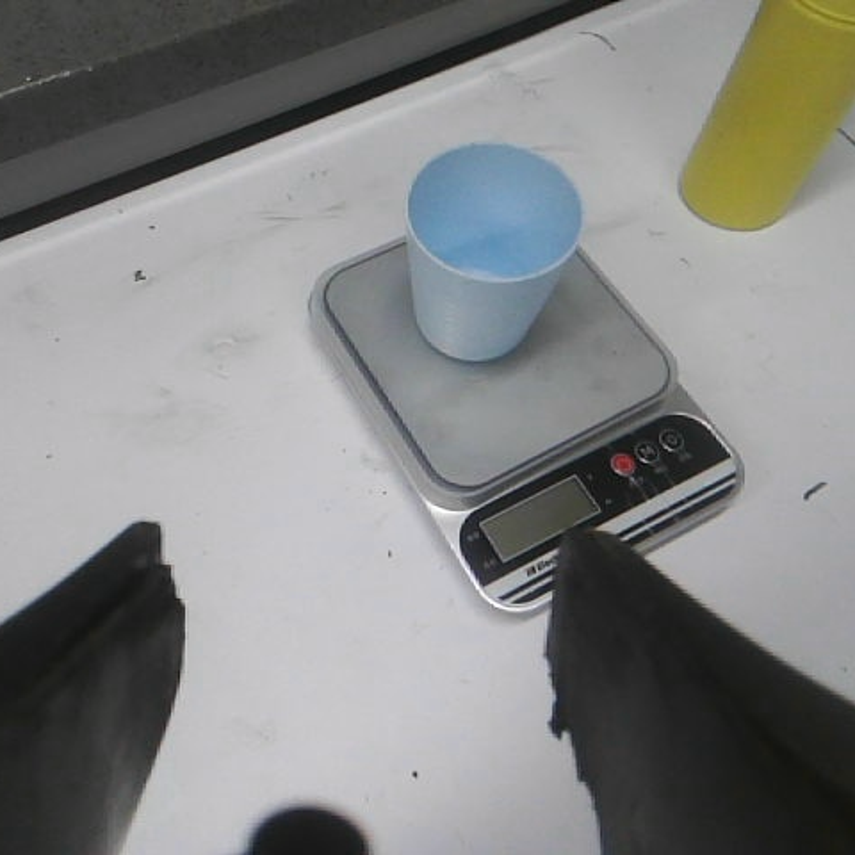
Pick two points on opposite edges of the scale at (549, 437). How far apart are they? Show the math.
Real size: about 14.3 cm
Edge pixels: (402, 466), (639, 318)
Size in pixels = sqrt((639 - 402)^2 + (466 - 318)^2) = 279 px
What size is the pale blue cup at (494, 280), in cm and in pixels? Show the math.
Real size: about 9.6 cm
Edge pixels: (494, 145), (494, 357)
Size in pixels = 357 - 145 = 212 px
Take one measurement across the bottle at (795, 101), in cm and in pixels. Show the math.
Real size: about 6.1 cm
Edge pixels: (734, 62), (836, 127)
Size in pixels = sqrt((836 - 734)^2 + (127 - 62)^2) = 121 px
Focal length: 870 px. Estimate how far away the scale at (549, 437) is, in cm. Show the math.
Depth = focal length * real size / size in pixels = 870 * 14.3 / 279 = 44.6 cm
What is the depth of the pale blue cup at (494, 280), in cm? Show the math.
Depth = focal length * real size / size in pixels = 870 * 9.6 / 212 = 39.4 cm
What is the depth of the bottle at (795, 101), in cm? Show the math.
Depth = focal length * real size / size in pixels = 870 * 6.1 / 121 = 43.9 cm
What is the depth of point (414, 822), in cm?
35.6
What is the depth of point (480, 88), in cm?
57.9
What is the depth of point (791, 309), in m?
0.49
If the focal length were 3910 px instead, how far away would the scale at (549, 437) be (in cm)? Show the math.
Depth = focal length * real size / size in pixels = 3910 * 14.3 / 279 = 200.4 cm
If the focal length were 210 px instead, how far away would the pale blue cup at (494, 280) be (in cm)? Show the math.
Depth = focal length * real size / size in pixels = 210 * 9.6 / 212 = 9.5 cm
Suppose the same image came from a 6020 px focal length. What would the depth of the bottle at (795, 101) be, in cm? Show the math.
Depth = focal length * real size / size in pixels = 6020 * 6.1 / 121 = 303.5 cm
